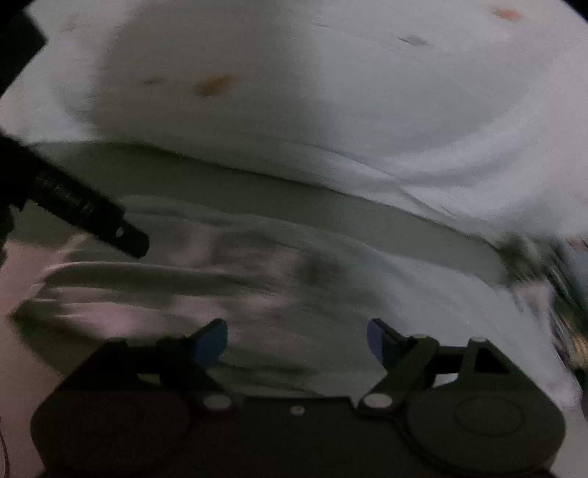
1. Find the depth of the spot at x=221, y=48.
The depth at the spot at x=221, y=48 is 0.33 m.
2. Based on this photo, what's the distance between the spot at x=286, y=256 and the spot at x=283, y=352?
A string stretched from the spot at x=286, y=256 to the spot at x=283, y=352 would measure 0.12 m.
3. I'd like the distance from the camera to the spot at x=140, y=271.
The photo places the spot at x=140, y=271 at a depth of 0.24 m.
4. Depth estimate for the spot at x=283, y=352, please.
The distance from the camera to the spot at x=283, y=352 is 0.23 m.
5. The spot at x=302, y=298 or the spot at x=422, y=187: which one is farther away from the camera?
Ranking the spot at x=302, y=298 and the spot at x=422, y=187 by depth, the farther comes out as the spot at x=422, y=187.
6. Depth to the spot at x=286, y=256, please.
In camera coordinates, the spot at x=286, y=256 has a depth of 0.32 m.
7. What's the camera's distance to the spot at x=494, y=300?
Measured from the camera, the spot at x=494, y=300 is 0.34 m away.
